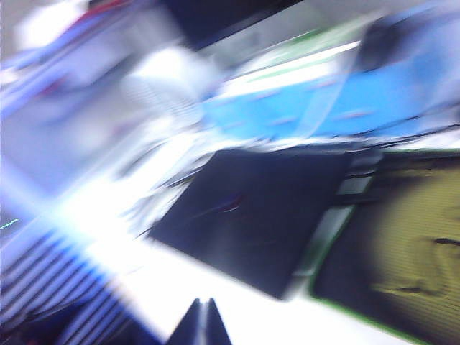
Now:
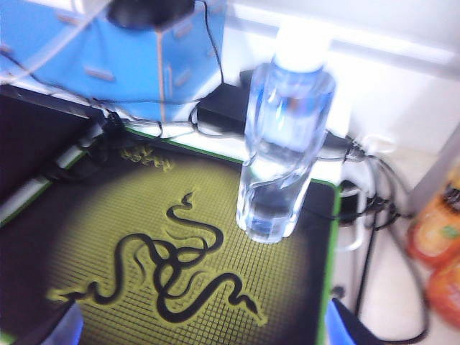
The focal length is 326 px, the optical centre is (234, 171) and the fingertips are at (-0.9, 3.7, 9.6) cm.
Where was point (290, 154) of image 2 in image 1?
out of view
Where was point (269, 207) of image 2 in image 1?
out of view
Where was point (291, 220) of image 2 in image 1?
out of view
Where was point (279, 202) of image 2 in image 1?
out of view
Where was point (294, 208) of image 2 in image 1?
out of view
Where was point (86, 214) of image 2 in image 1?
[384, 226]
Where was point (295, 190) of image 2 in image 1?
out of view
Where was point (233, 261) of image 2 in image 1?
out of view
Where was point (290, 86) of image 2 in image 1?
out of view
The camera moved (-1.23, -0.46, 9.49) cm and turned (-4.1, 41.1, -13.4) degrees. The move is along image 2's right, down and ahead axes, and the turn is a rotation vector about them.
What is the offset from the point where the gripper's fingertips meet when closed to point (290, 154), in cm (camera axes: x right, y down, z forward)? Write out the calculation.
Same point in image 1: out of view, so can't triangulate
Depth ≈ 23.3 cm
Right of the camera = (x - centre x) · depth / focal length = (290 - 234) · 23.3 / 326 = 4.0 cm
Down from the camera = (y - centre y) · depth / focal length = (154 - 171) · 23.3 / 326 = -1.2 cm
From the fingertips = (right, down, depth) - fingertips = (4.0, -1.2, 23.3) - (-0.9, 3.7, 9.6) = (4.9, -4.9, 13.7) cm
Between the fingers? no
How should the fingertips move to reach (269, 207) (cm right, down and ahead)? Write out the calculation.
Same point in image 1: out of view, so can't triangulate
Depth ≈ 26.3 cm
Right of the camera = (x - centre x) · depth / focal length = (269 - 234) · 26.3 / 326 = 2.8 cm
Down from the camera = (y - centre y) · depth / focal length = (207 - 171) · 26.3 / 326 = 2.9 cm
From the fingertips = (right, down, depth) - fingertips = (2.8, 2.9, 26.3) - (-0.9, 3.7, 9.6) = (3.7, -0.8, 16.7) cm
Between the fingers? no
